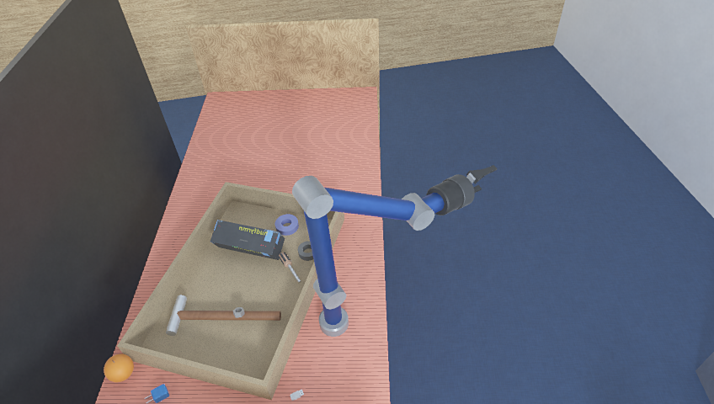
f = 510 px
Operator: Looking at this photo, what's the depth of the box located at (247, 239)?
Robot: 1.48 m.
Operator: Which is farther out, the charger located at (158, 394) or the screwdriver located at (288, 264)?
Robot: The screwdriver.
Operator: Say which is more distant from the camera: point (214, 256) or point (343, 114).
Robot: Point (343, 114).
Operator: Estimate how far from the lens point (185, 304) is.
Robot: 1.42 m.
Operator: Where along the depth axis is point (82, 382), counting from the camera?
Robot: 1.59 m.
